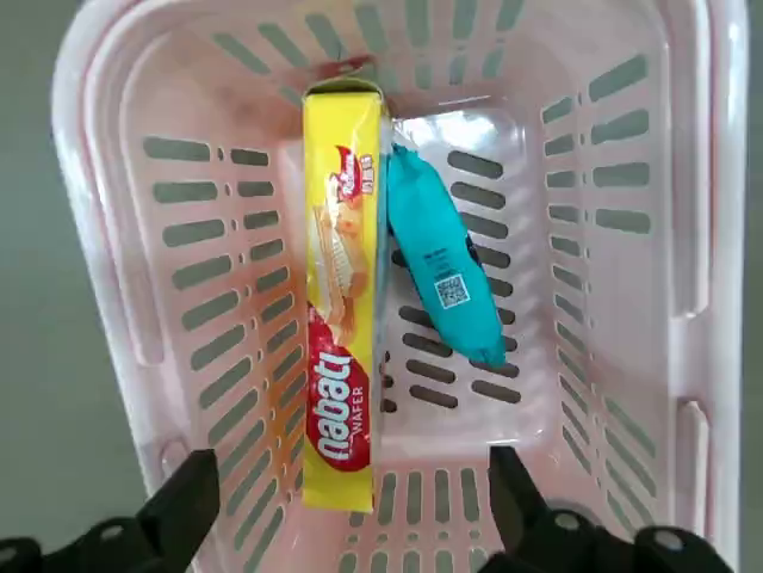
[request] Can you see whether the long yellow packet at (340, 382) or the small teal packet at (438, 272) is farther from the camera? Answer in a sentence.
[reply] Of the long yellow packet at (340, 382) and the small teal packet at (438, 272), the more distant from the viewpoint is the small teal packet.
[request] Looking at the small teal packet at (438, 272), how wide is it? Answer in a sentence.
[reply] Measured across, the small teal packet at (438, 272) comes to 3.5 cm.
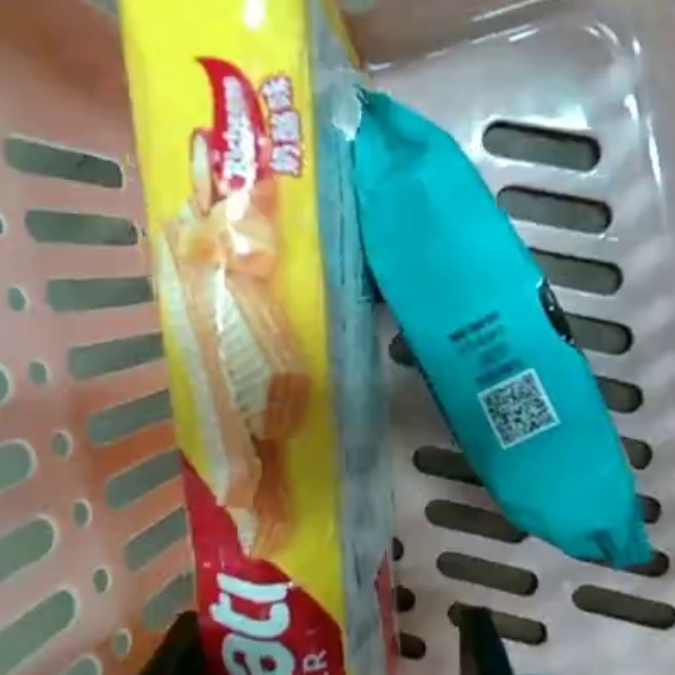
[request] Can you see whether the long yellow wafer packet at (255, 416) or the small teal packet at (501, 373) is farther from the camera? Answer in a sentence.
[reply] Of the long yellow wafer packet at (255, 416) and the small teal packet at (501, 373), the more distant from the viewpoint is the small teal packet.
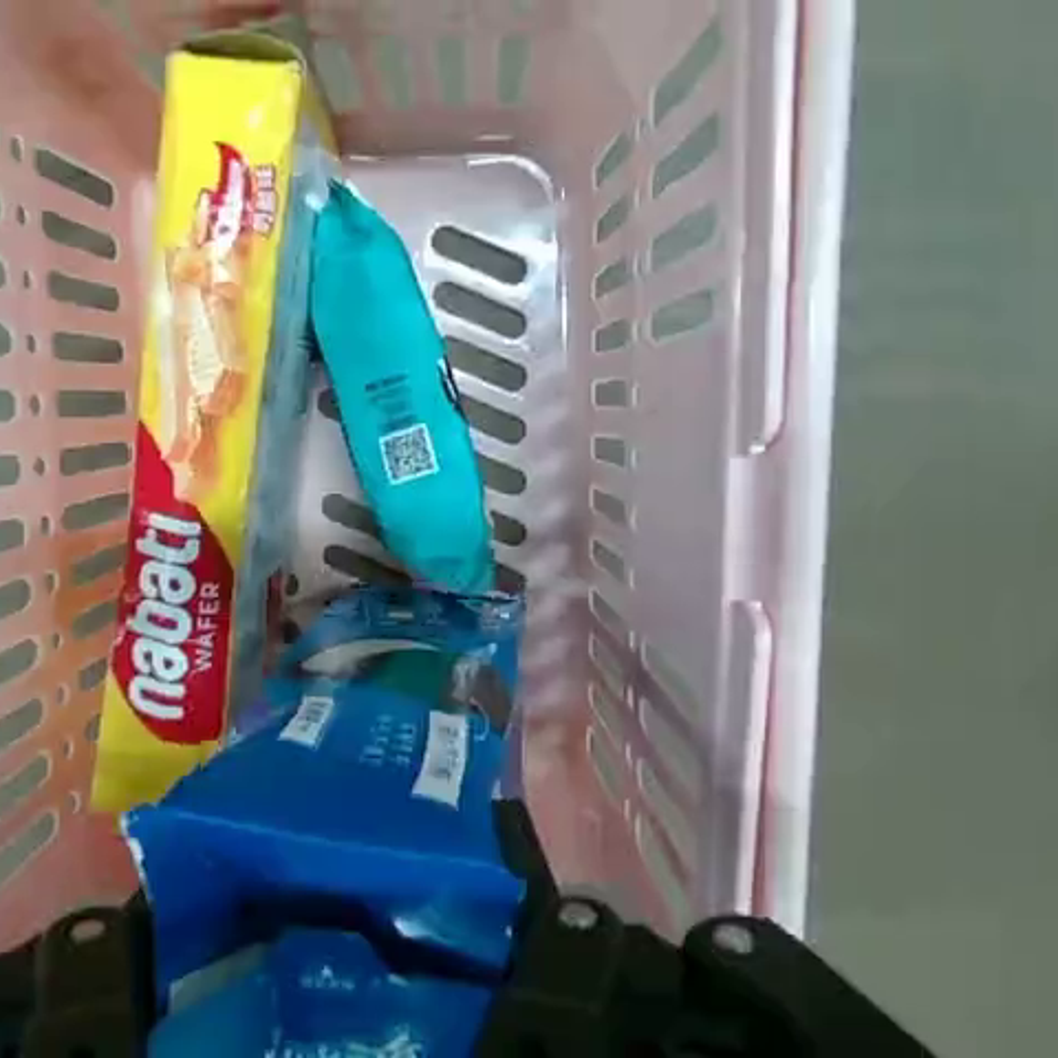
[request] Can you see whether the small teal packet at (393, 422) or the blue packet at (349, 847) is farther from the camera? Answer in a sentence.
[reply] Of the small teal packet at (393, 422) and the blue packet at (349, 847), the more distant from the viewpoint is the small teal packet.
